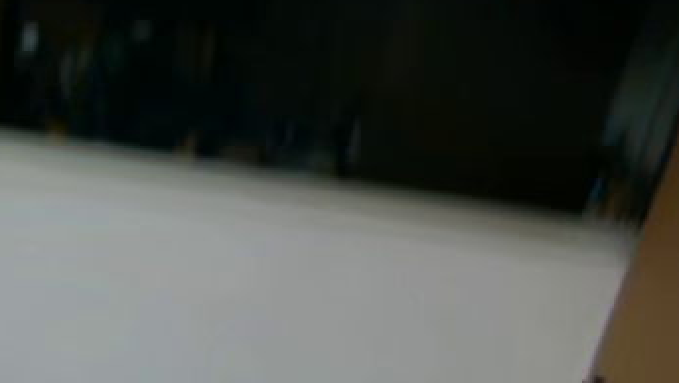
[INFO] far object point (348, 287) vs point (48, 214): Point (348, 287).
[INFO] far object point (421, 224) vs point (137, 243): Point (421, 224).
[INFO] point (36, 263) range from camera: 55.6 cm.
[INFO] point (158, 370) range from camera: 61.4 cm.
[INFO] point (66, 358) depth value: 58.2 cm.
